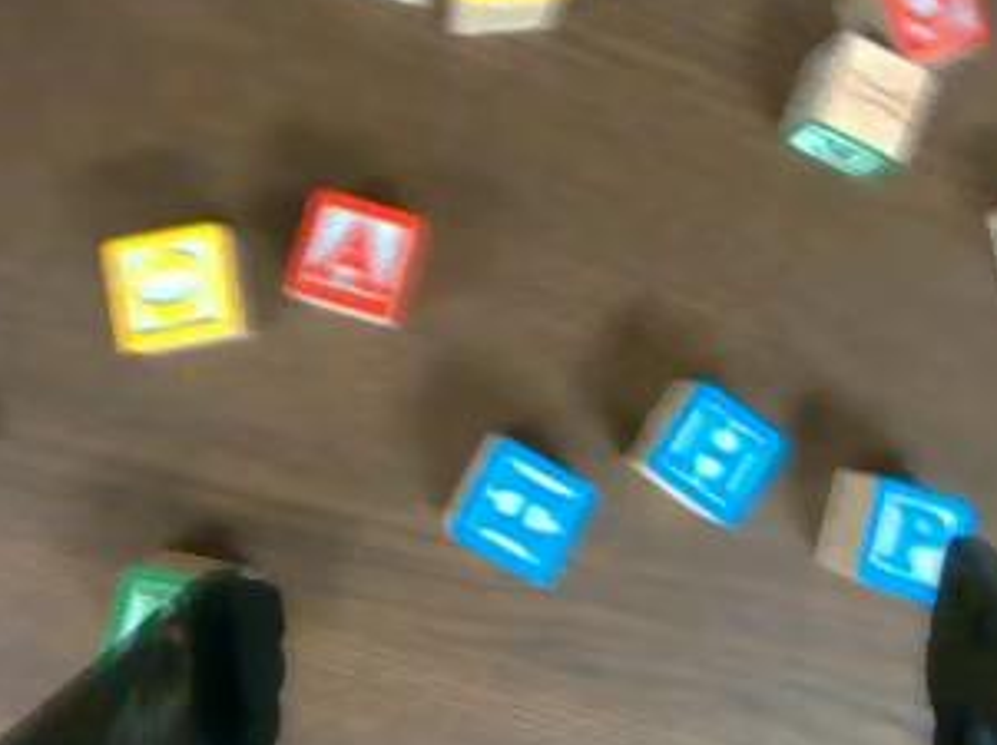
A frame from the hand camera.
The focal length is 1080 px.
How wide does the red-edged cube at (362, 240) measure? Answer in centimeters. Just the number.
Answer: 3.4
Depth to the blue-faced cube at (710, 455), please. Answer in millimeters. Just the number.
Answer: 303
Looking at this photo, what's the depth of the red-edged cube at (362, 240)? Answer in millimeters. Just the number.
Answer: 297
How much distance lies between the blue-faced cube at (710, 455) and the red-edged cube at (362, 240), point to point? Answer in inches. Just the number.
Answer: 4.5
